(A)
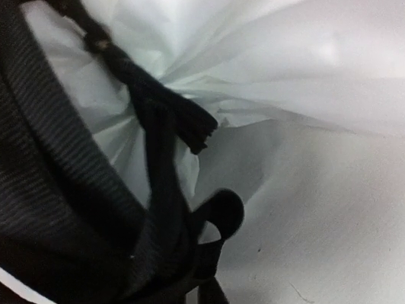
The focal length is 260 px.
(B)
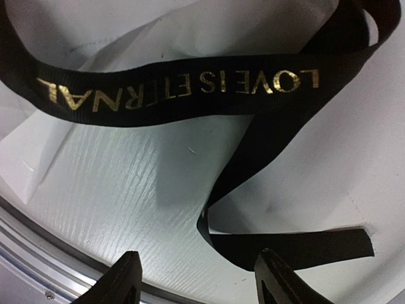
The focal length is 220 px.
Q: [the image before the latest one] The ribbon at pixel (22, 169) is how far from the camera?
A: 3.9 cm.
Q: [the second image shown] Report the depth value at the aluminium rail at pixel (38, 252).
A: 12.9 cm.
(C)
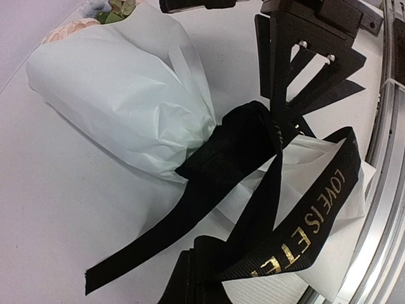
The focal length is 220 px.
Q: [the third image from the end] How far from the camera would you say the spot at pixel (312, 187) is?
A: 10.7 cm.
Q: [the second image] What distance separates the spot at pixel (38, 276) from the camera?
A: 14.1 cm.
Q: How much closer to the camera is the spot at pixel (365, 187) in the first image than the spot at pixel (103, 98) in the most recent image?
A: 3.6 cm.
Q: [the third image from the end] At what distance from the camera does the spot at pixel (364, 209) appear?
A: 10.5 cm.
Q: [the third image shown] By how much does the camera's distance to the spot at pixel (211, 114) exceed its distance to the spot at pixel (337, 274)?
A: 8.6 cm.
